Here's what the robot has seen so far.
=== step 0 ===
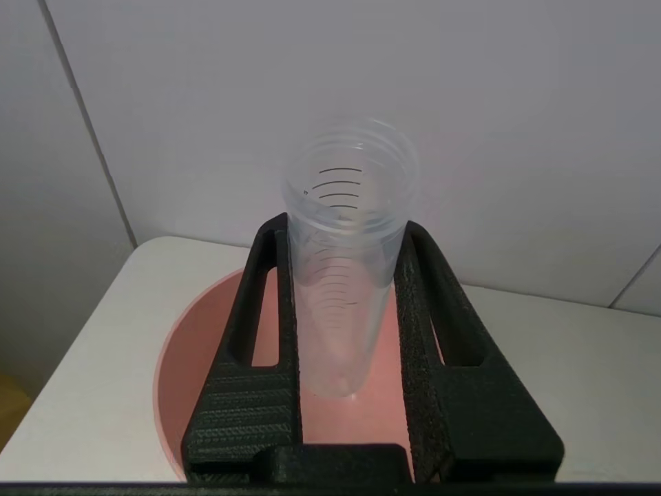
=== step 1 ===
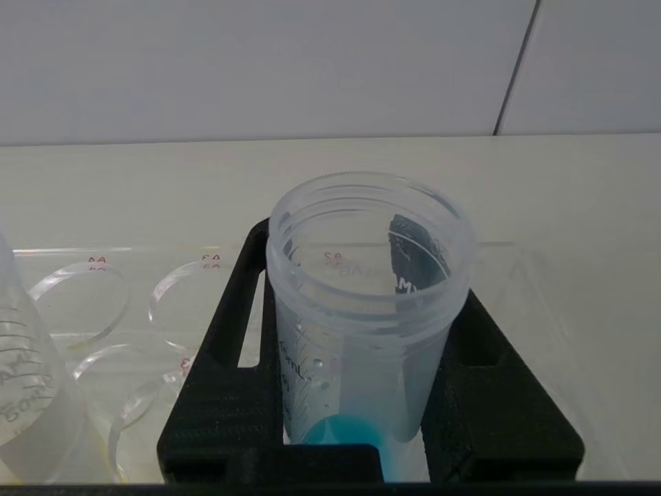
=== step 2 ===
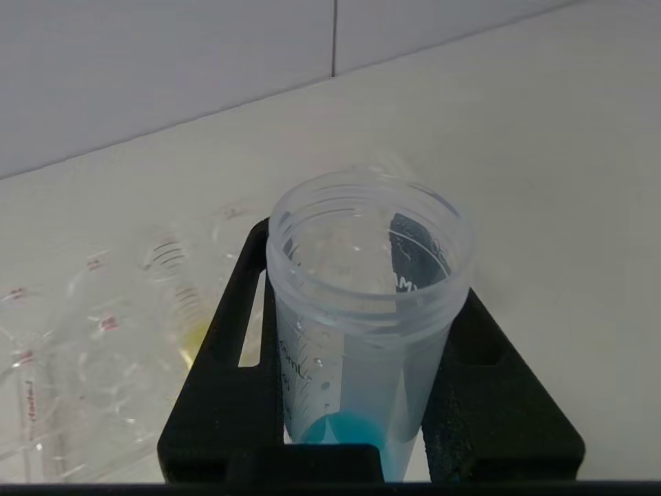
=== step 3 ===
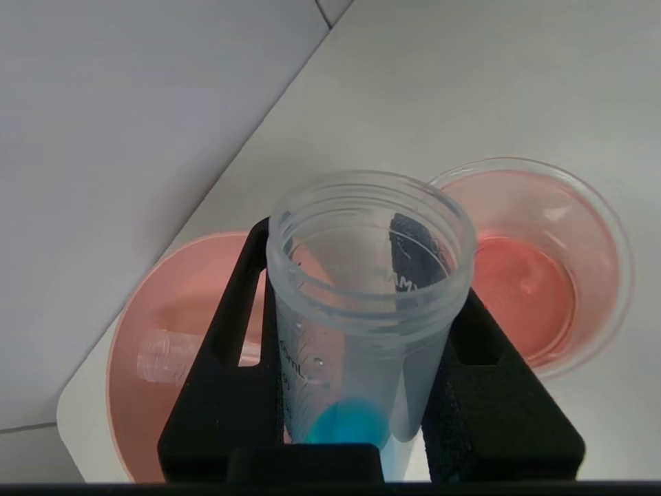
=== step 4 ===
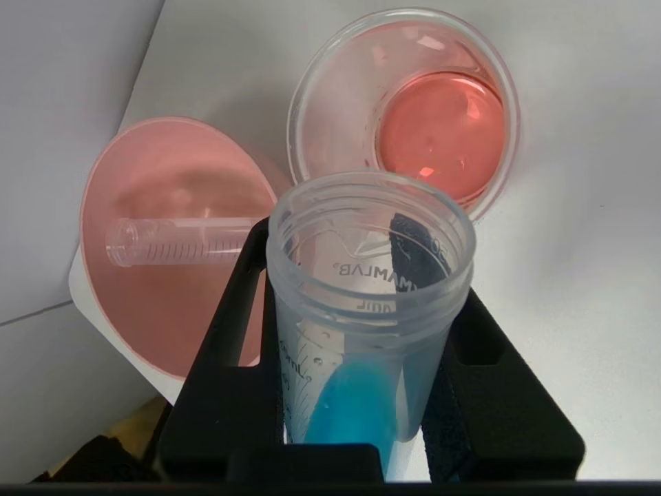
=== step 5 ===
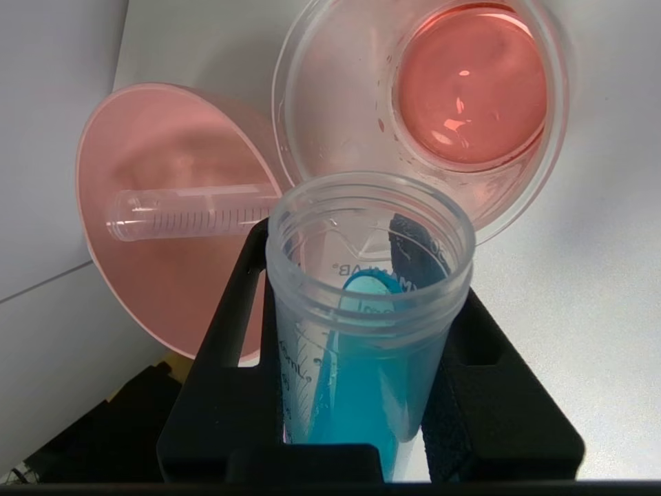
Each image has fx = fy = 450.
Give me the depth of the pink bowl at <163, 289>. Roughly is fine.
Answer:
0.28 meters
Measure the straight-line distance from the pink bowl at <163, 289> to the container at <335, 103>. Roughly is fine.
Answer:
0.15 meters
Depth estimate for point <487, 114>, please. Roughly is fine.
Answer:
0.21 meters
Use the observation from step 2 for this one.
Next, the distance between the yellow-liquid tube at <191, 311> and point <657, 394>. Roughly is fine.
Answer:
0.28 meters
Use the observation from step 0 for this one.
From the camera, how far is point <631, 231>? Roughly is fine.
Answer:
0.30 meters
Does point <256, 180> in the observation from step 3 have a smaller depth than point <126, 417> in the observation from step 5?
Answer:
yes
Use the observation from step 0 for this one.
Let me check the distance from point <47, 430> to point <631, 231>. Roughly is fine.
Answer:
0.40 meters
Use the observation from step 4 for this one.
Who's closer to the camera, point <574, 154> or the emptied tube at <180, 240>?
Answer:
point <574, 154>
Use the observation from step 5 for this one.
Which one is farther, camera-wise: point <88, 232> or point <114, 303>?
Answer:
point <114, 303>
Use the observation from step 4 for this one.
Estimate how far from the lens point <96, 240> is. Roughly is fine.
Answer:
0.27 meters
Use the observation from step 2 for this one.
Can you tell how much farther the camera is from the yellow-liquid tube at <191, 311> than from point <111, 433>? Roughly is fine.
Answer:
0.05 meters
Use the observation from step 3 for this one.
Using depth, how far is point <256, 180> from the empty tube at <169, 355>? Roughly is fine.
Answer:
0.14 meters
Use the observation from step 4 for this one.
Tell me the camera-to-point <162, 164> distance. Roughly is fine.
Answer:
0.28 meters
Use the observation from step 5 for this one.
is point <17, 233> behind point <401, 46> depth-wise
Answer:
yes
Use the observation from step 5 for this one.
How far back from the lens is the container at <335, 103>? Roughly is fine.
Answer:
0.24 meters
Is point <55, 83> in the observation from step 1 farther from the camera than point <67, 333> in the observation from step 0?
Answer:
no
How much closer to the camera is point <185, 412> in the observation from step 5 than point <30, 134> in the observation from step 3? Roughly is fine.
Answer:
0.15 meters
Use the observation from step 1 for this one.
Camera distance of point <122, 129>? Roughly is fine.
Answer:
0.30 meters
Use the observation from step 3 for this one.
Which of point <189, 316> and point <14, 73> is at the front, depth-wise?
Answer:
point <14, 73>
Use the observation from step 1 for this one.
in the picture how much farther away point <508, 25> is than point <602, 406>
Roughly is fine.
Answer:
0.08 meters
